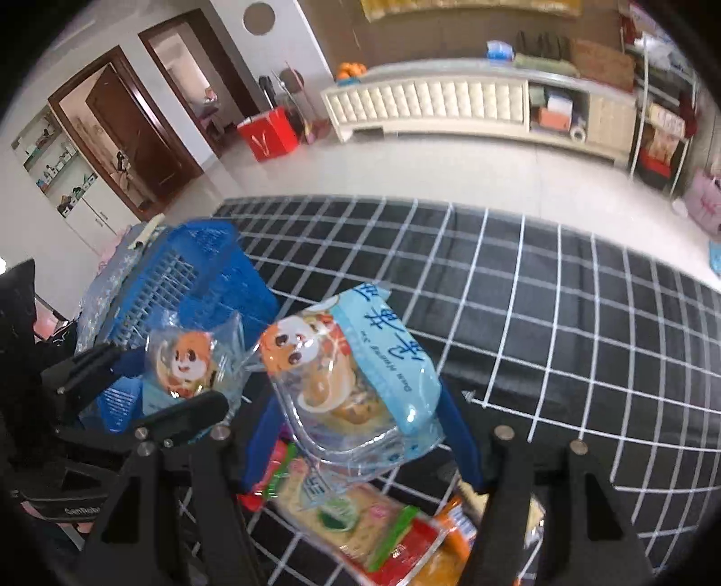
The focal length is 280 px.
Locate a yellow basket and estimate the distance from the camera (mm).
No yellow basket in view.
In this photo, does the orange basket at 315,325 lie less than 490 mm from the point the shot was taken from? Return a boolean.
No orange basket in this image.
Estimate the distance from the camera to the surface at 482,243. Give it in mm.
Approx. 299 mm.
